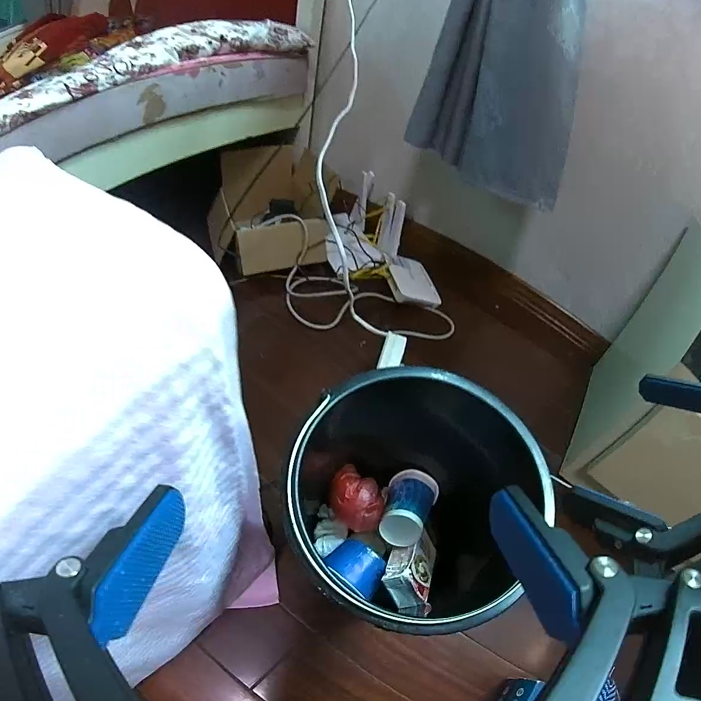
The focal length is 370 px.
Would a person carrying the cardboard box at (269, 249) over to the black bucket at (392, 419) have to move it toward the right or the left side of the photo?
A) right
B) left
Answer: A) right
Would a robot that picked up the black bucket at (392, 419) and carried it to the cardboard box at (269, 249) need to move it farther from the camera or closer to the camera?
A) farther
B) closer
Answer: A) farther
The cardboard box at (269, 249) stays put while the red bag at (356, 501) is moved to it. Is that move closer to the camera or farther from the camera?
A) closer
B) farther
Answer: B) farther
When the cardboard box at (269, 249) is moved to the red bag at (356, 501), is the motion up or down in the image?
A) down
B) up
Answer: A) down
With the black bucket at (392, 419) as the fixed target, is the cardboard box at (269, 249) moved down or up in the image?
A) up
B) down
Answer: B) down
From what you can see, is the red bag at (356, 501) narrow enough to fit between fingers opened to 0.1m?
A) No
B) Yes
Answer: B) Yes
